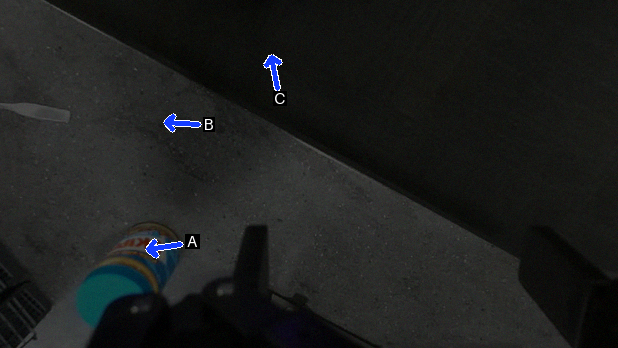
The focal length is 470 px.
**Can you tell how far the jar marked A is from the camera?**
I'd estimate 51.3 centimeters.

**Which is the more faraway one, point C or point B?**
Farther: point C

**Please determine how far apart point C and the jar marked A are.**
Close to 106.1 centimeters.

